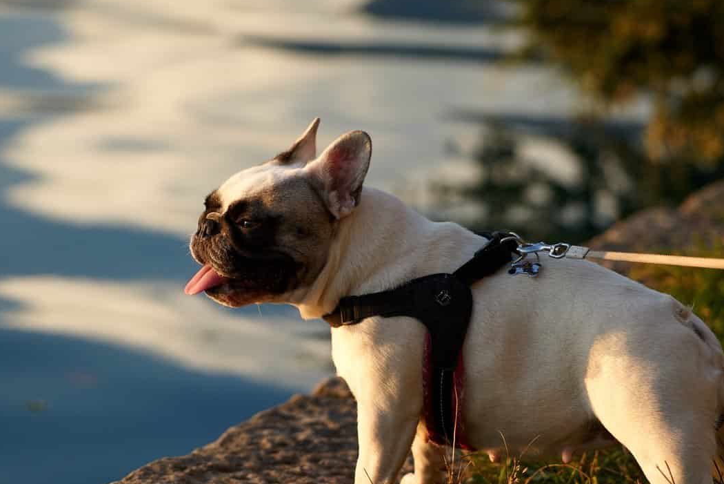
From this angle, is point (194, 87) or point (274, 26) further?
point (274, 26)

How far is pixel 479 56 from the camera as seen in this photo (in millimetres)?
12144

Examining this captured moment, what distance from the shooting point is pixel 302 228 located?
322 cm

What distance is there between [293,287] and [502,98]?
779cm

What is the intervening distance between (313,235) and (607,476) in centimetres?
129

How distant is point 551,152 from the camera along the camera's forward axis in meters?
9.23

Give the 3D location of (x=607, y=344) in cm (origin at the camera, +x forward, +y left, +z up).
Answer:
(296, -62, -26)

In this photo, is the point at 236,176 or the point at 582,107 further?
the point at 582,107

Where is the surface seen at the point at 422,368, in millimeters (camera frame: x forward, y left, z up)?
(3119, -159, -332)

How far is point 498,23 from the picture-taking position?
988cm

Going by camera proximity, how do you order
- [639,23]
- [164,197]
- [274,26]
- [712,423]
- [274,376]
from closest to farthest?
[712,423] → [274,376] → [164,197] → [639,23] → [274,26]

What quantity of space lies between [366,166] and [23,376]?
2.56m

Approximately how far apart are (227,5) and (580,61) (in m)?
5.12

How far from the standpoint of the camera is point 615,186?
8502 millimetres

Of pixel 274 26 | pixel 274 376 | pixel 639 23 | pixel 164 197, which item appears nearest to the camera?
pixel 274 376

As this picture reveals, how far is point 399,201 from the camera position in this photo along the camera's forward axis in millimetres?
3422

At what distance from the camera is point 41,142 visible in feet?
27.2

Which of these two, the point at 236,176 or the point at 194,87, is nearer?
the point at 236,176

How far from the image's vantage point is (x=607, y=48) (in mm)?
9194

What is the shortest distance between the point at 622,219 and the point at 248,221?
4.84 metres

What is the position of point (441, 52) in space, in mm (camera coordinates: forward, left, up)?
(12114, -808, 1921)

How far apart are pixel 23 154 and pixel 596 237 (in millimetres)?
3967

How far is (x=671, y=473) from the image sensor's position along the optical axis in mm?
2881
